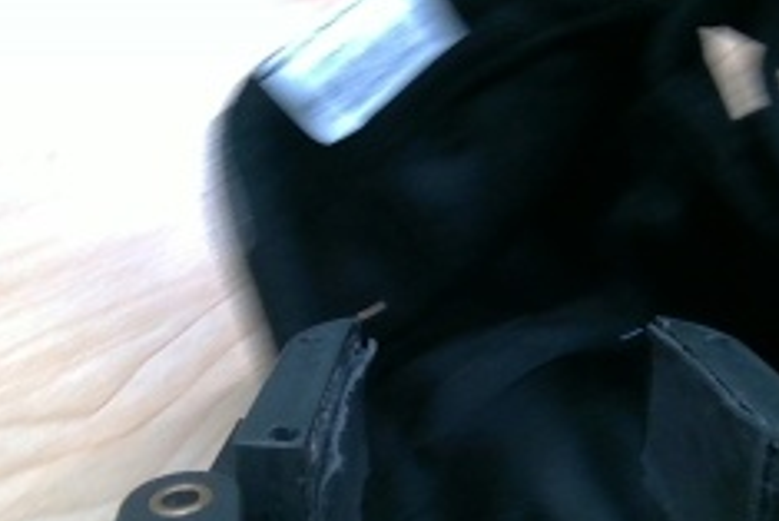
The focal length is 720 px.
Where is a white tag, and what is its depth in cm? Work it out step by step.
Position in the image: (336, 77)
Opposite edges: (336, 17), (394, 94)
Size in the image = √((394 - 336)² + (94 - 17)²) = 96 px
Actual size ≈ 1.8 cm
Depth = focal length × actual size / size in the image = 720 × 1.8 / 96 = 13.5 cm
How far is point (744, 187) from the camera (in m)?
0.131
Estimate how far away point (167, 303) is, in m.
0.197
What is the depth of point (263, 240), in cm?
12.6
